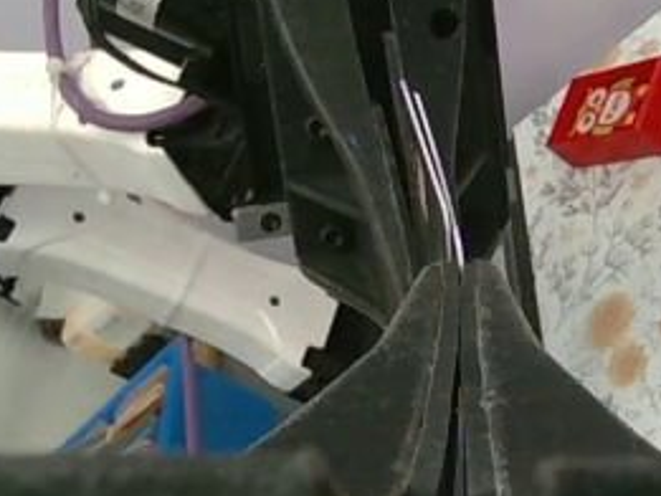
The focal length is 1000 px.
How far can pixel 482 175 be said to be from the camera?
0.876 ft

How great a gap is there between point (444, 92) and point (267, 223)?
0.246 feet

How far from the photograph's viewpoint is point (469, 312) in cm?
12.2

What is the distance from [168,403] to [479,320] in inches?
28.68

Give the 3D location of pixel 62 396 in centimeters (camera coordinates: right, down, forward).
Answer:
(-70.5, 38.9, 282.6)

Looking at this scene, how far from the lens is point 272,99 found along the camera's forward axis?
0.261 metres

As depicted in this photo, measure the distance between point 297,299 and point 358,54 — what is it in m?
0.378

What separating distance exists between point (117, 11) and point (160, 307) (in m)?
0.282

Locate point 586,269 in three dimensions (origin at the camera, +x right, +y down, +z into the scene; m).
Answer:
(0.178, 0.015, 0.678)

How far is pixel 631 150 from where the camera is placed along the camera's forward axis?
0.685 meters

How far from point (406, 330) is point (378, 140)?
0.113 m

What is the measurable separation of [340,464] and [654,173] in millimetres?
633

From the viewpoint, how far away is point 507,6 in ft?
2.652

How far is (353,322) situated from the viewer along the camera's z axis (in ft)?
2.013

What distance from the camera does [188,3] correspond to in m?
0.325

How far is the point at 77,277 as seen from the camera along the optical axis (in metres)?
0.585

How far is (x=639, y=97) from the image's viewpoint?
682 millimetres

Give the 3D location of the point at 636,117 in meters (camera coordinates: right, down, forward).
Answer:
(0.215, -0.091, 0.673)
